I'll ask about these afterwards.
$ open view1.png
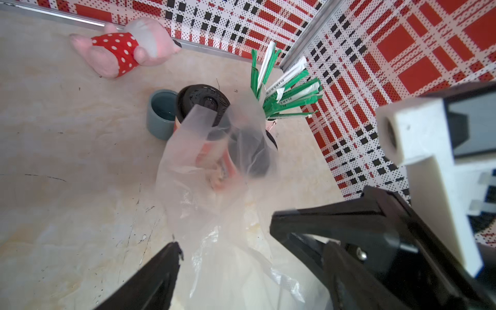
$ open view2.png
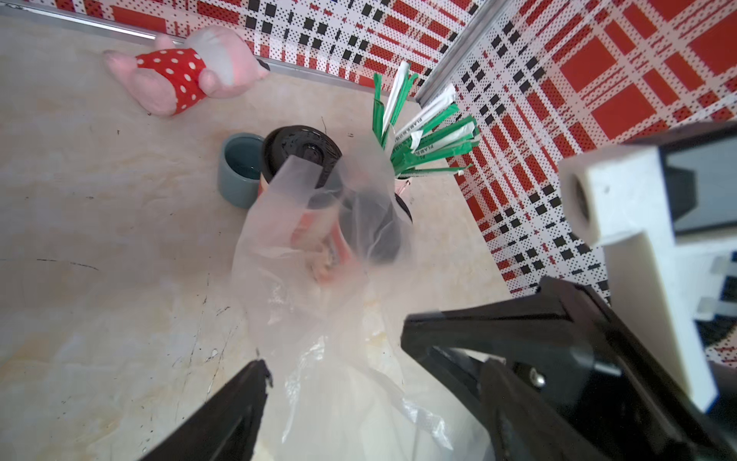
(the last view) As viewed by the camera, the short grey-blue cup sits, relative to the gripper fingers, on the left.
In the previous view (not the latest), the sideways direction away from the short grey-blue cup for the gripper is right.
